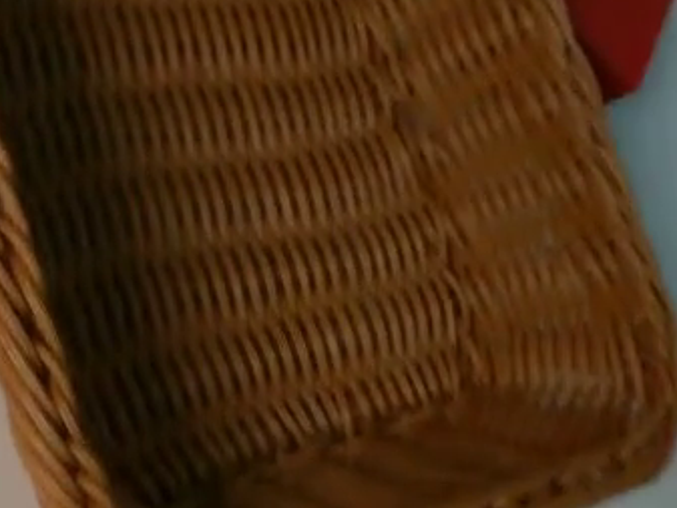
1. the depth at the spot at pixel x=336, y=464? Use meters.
0.357 meters or so.
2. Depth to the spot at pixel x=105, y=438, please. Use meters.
The camera is 0.329 meters from the spot at pixel x=105, y=438.
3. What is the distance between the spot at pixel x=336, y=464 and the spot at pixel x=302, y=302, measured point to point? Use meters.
They're about 0.050 meters apart.
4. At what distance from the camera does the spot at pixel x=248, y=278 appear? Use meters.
Maybe 0.364 meters.
